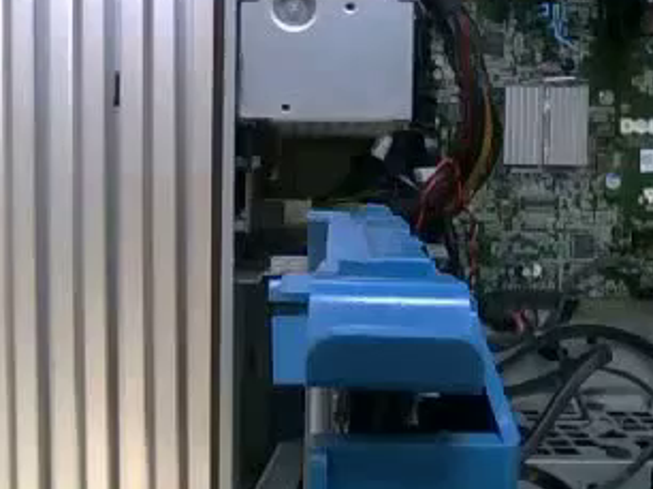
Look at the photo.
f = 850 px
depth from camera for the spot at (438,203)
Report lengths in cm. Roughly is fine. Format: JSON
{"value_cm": 39}
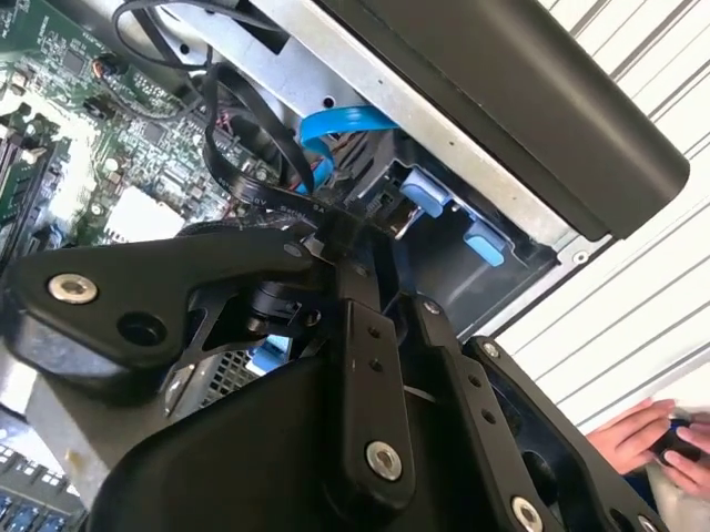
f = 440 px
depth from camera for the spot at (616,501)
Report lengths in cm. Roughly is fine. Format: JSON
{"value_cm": 8}
